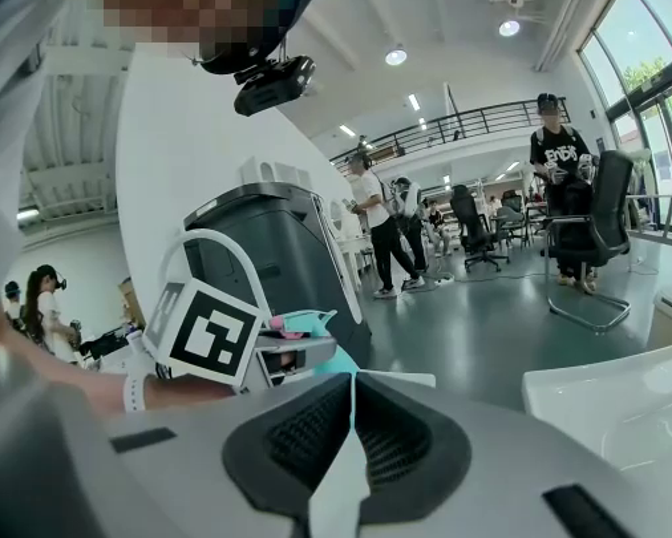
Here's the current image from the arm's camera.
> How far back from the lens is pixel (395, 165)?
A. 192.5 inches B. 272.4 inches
A
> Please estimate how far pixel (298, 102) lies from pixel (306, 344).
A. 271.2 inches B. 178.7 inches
A
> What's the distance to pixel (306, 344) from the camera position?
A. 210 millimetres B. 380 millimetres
A
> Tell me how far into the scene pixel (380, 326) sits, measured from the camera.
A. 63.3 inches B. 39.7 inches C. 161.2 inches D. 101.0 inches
A
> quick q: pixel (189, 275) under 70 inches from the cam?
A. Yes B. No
A
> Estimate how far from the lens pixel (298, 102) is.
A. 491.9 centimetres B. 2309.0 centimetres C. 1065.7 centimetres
A
